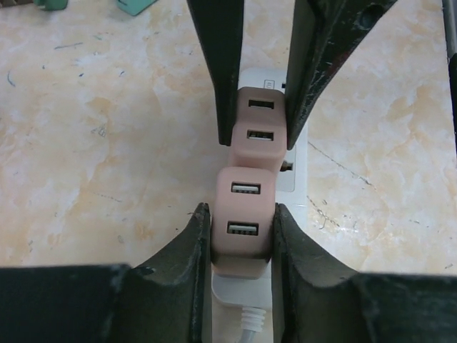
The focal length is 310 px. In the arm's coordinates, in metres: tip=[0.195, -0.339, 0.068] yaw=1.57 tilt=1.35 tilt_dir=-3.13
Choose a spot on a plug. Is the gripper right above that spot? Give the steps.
Plug: at (245, 199)
Spot straight below the gripper: (245, 211)
Gap right in the image ≈ 0.001 m
Gap up in the image ≈ -0.003 m
Image right, in the arm's axes = (cos(yaw), sin(yaw)) = (cos(1.57), sin(1.57)) = (0.001, 1.000)
Image up, in the arm's axes = (-sin(yaw), cos(yaw)) = (-1.000, 0.001)
Move = gap right · image right + gap up · image up = 0.001 · (0.001, 1.000) + (-0.003) · (-1.000, 0.001) = (0.003, 0.001) m
New position = tip + move = (0.195, -0.339) + (0.003, 0.001) = (0.198, -0.338) m
Length of the move = √(0.003² + 0.001²) = 0.003 m
Lined up (within 0.02 m)? 0.003 < 0.02, so yes
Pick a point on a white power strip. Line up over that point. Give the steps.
White power strip: at (238, 292)
Spot straight below the gripper: (245, 211)
Gap right in the image ≈ -0.004 m
Gap up in the image ≈ -0.034 m
Image right, in the arm's axes = (cos(yaw), sin(yaw)) = (cos(1.57), sin(1.57)) = (0.001, 1.000)
Image up, in the arm's axes = (-sin(yaw), cos(yaw)) = (-1.000, 0.001)
Move = gap right · image right + gap up · image up = -0.004 · (0.001, 1.000) + (-0.034) · (-1.000, 0.001) = (0.034, -0.004) m
New position = tip + move = (0.195, -0.339) + (0.034, -0.004) = (0.229, -0.343) m
Length of the move = √(0.034² + (-0.004)²) = 0.034 m
Lined up already (within 0.02 m)? 0.034 ≥ 0.02, so no
